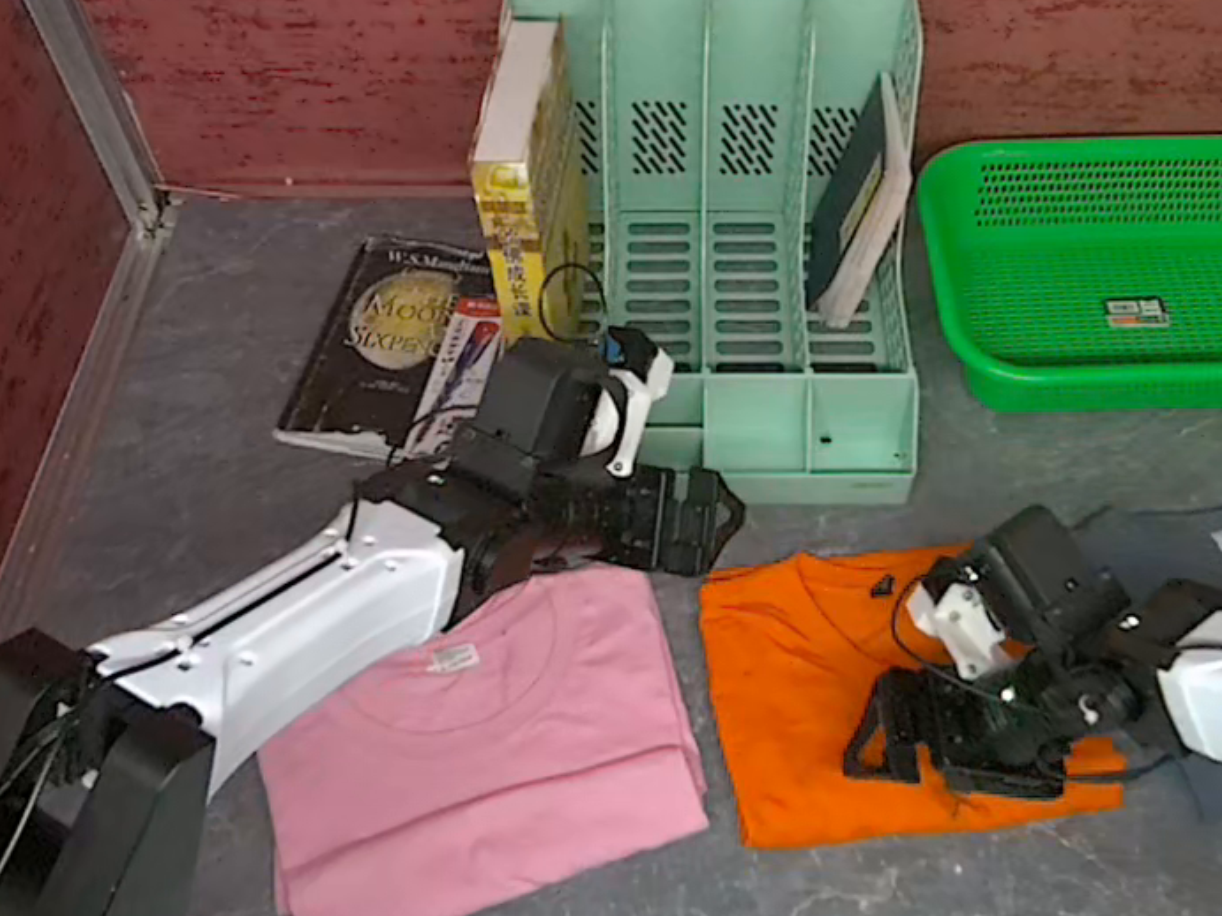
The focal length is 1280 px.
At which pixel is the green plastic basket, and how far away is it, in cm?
(1063, 276), 117.1 cm
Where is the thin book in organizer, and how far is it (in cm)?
(862, 214), 103.1 cm
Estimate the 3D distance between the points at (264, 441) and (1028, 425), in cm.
63.4
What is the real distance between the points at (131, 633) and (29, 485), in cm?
67.8
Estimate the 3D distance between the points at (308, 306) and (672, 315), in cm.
32.6
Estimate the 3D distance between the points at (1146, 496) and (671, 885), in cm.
48.3
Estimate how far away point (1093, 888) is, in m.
0.839
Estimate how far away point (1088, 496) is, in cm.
102.7
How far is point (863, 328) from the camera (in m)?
1.125
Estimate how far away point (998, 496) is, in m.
1.029
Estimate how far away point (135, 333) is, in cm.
114.2
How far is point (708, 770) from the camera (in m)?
0.877
